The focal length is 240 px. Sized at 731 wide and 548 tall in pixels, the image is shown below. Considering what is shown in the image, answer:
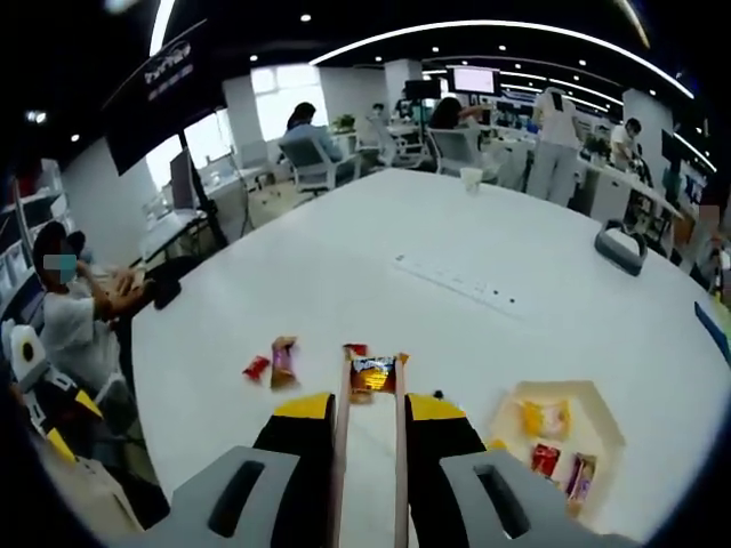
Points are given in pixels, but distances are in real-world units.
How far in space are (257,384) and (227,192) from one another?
2160 millimetres

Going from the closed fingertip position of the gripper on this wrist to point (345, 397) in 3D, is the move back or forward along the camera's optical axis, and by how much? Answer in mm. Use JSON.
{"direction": "back", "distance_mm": 27}

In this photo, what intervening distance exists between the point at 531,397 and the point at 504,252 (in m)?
0.324

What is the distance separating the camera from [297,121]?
61.83 inches

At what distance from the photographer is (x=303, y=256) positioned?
20.90 inches

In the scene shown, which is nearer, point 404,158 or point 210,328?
point 210,328

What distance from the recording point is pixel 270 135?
377.7 centimetres

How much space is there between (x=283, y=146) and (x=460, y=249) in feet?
5.980

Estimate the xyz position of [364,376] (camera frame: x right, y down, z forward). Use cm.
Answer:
(-0.2, 5.0, 12.4)

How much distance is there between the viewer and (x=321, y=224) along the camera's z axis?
648 millimetres

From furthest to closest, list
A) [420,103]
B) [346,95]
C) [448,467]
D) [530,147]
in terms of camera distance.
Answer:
[346,95] > [420,103] > [530,147] > [448,467]

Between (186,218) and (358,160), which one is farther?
(358,160)

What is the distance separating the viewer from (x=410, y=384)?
0.901 ft

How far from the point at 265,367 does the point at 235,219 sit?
7.055ft

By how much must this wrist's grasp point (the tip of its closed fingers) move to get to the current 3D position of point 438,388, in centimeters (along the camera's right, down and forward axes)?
(7.2, 7.2, 13.6)

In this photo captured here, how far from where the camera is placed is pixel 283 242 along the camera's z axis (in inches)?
23.66

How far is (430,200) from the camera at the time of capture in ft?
2.273

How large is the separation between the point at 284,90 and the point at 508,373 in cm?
547.8

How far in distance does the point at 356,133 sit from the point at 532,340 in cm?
352.3

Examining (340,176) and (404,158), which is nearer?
(340,176)

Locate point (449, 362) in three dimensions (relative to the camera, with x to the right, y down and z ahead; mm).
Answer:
(104, 103, 289)

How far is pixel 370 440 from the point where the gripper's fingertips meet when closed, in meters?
0.153

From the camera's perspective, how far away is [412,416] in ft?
0.271

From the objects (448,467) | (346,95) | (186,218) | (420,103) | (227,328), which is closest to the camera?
(448,467)

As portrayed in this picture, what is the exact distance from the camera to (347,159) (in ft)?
6.037

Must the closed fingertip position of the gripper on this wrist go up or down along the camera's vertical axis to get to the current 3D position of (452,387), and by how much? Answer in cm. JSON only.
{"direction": "down", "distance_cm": 7.1}

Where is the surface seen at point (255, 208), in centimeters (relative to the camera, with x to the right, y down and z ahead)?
(-166.3, -109.1, 315.2)
